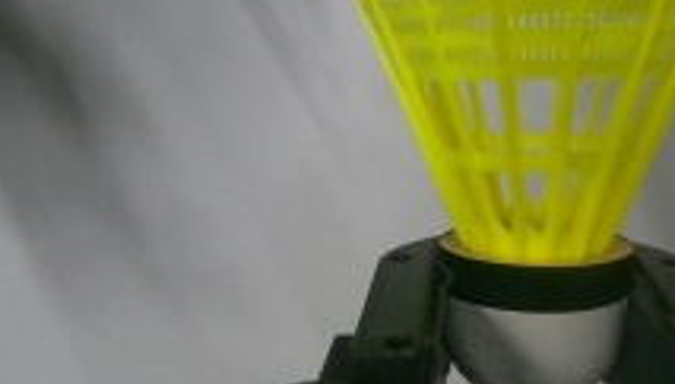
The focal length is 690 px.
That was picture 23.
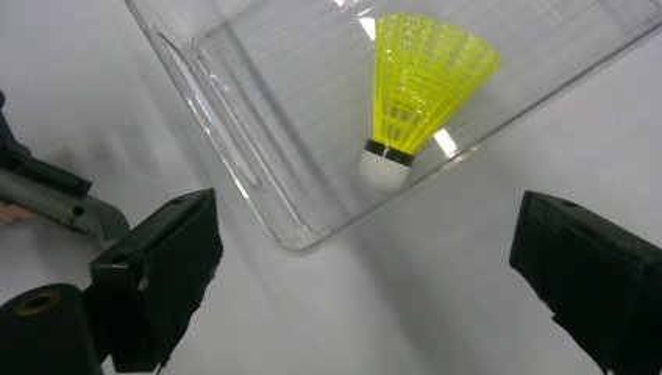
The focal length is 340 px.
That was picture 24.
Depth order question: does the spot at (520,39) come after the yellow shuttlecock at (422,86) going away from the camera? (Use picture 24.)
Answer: Yes.
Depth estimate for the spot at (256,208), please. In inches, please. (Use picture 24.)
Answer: It's about 8 in away.
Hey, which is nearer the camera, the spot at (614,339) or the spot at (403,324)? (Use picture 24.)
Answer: Pretty sure it's the spot at (614,339).
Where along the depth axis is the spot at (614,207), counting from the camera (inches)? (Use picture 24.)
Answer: Maybe 8 in.
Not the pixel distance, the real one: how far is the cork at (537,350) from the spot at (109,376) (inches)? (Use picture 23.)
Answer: ~8 in
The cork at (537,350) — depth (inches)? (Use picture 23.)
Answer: Depth: 3 in.
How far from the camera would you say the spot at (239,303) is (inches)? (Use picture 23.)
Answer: Its depth is about 9 in.
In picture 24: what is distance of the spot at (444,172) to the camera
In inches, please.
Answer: About 8 in.
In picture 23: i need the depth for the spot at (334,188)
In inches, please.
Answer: It's 9 in away.
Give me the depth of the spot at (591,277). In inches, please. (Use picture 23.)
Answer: Roughly 3 in.
